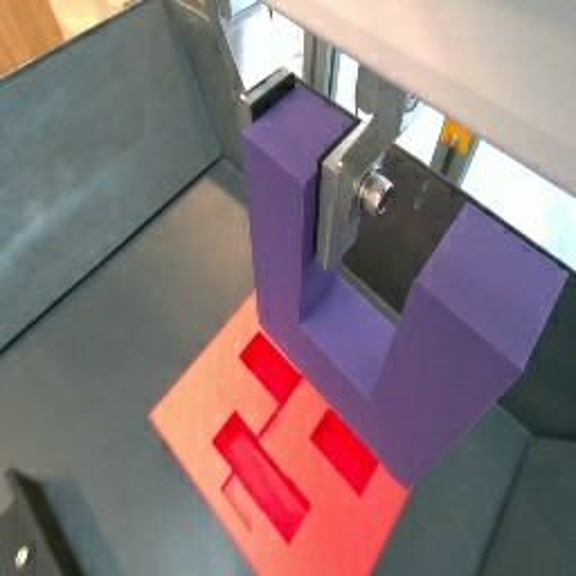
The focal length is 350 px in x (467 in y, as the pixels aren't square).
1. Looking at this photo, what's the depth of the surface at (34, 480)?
The camera is 14.8 inches from the surface at (34, 480).
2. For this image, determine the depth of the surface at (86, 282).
Its depth is about 19.4 inches.
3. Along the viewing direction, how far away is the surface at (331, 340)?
It's 6.6 inches away.
